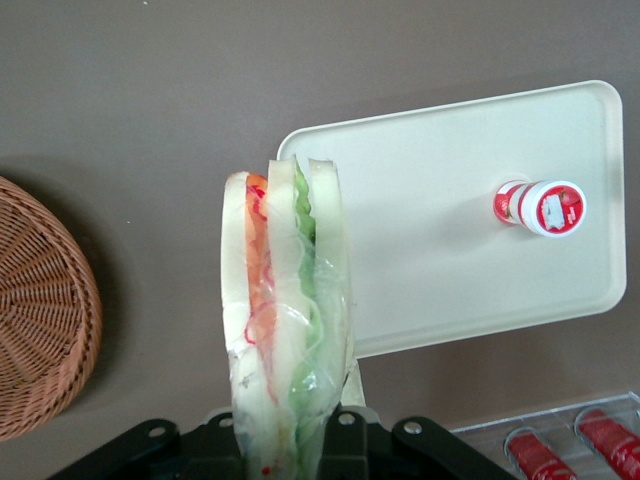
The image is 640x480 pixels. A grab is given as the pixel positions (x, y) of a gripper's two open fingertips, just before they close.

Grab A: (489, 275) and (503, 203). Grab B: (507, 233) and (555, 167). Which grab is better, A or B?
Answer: B

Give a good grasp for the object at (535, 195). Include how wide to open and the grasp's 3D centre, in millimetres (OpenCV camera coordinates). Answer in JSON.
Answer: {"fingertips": [[531, 242], [548, 170]], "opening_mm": 72, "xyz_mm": [214, -38, 380]}

